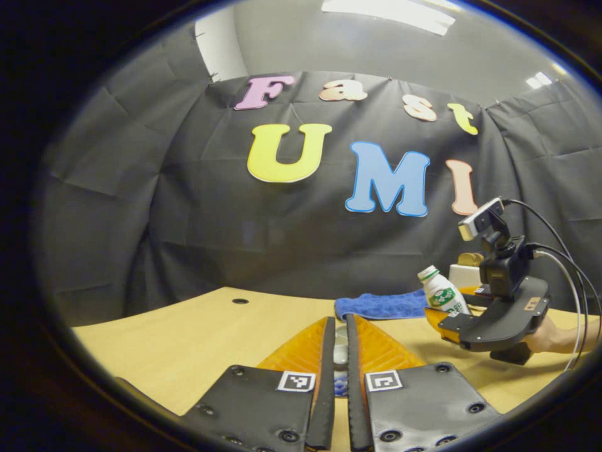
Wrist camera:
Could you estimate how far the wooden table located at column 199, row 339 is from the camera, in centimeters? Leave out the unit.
32.2
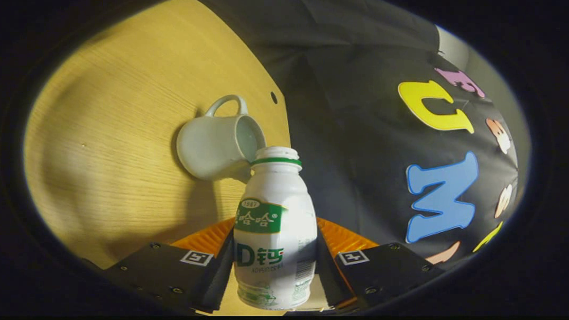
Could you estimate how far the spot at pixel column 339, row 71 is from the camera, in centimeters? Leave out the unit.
69.7
